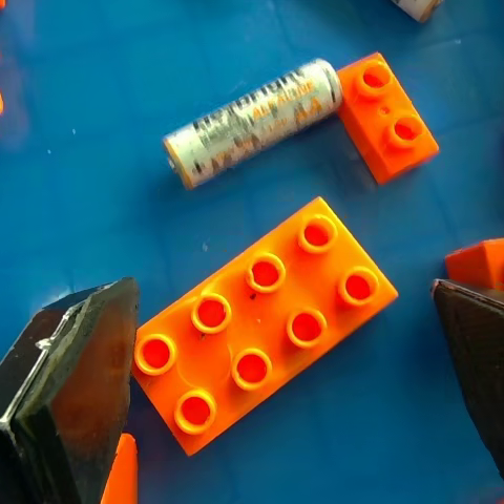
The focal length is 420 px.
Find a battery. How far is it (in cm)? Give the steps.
Pixel: (289, 104)
Edge pixels: (171, 166), (337, 77)
Span in the image = sqrt((337 - 171)**2 + (166 - 77)**2) = 188 px
Actual span ~ 4.8 cm
Depth = focal length * actual span / span in the image = 420 * 4.8 / 188 = 10.7 cm
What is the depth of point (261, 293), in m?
0.096
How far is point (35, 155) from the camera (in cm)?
11.1
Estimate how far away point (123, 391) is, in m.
0.080
